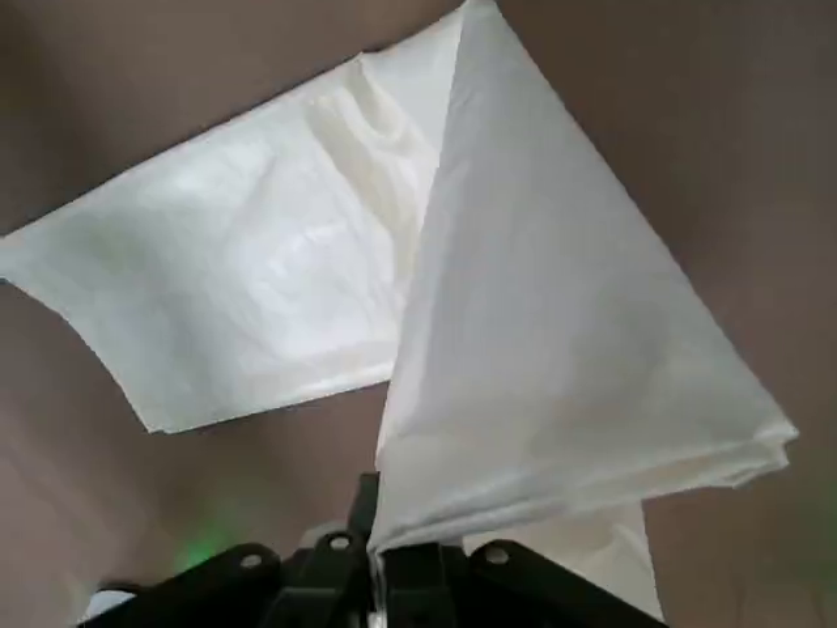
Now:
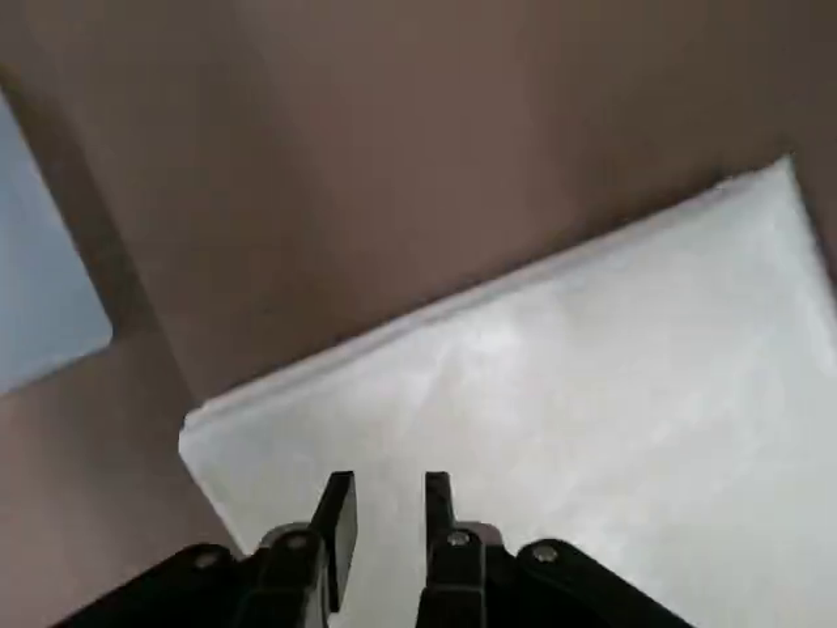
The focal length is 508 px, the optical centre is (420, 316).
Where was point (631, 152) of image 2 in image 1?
[265, 42]
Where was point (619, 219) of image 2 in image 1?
[267, 91]
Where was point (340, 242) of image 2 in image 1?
[81, 101]
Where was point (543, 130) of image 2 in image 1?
[206, 20]
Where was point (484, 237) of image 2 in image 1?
[183, 101]
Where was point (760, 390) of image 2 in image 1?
[361, 208]
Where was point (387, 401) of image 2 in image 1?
[141, 222]
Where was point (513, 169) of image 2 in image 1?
[192, 50]
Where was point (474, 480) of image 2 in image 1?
[209, 274]
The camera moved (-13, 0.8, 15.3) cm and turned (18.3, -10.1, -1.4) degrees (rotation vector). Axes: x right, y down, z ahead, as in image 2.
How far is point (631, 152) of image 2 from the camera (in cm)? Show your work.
Match in image 1: (265, 42)
Lens distortion: small
With the camera's turn undone = (265, 42) rotated by (-18.3, 10.1, 1.4) degrees = (374, 230)
Parallax in x = 374 - 631 = -257 px
Pixels from centre = 374 - 420 = -46 px
Depth = (focal length * move right - pixels from centre * move ahead) / parallax = (508 * (-13) - (-46) * 15.3) / (-257) = (-6604 - (-703.8)) / (-257) = -5900.2 / (-257) = 23.0 cm
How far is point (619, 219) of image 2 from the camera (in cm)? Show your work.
Match in image 1: (267, 91)
Lens distortion: small
With the camera's turn undone = (267, 91) rotated by (-18.3, 10.1, 1.4) degrees = (373, 269)
Parallax in x = 373 - 619 = -246 px
Pixels from centre = 373 - 420 = -47 px
Depth = (focal length * move right - pixels from centre * move ahead) / parallax = (508 * (-13) - (-47) * 15.3) / (-246) = (-6604 - (-719.1)) / (-246) = -5884.9 / (-246) = 23.9 cm
